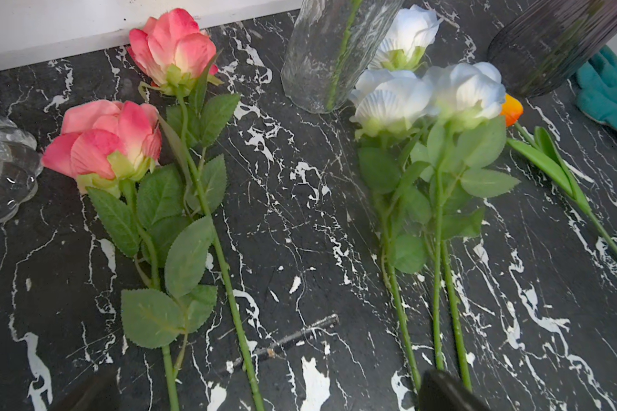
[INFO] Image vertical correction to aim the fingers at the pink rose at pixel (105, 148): Up.
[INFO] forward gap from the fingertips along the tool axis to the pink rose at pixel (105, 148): 6.3 inches.
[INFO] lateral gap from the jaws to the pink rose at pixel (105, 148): 4.7 inches to the left.
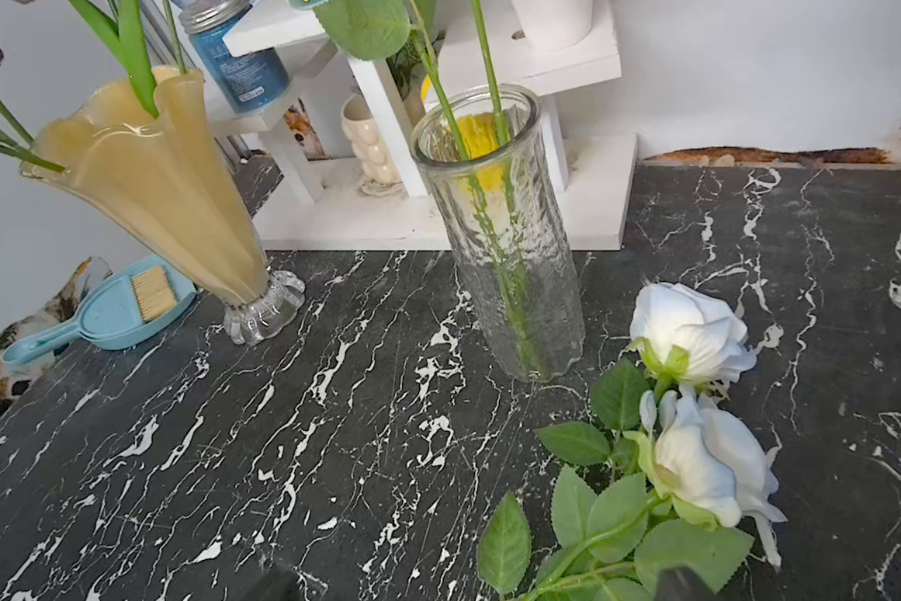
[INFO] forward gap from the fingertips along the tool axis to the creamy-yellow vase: 13.1 inches.
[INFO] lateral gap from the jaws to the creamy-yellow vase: 10.1 inches to the left.
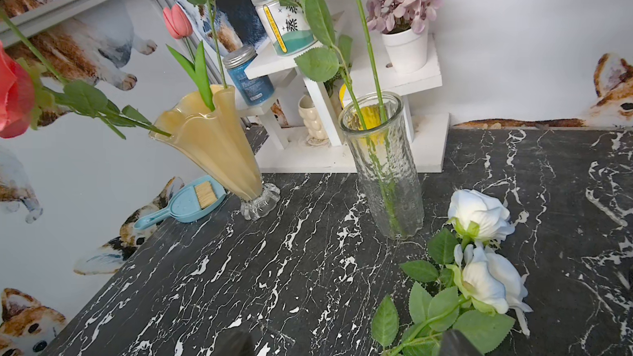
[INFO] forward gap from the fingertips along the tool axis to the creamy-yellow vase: 14.1 inches.
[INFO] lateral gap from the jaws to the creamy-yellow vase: 8.8 inches to the left.
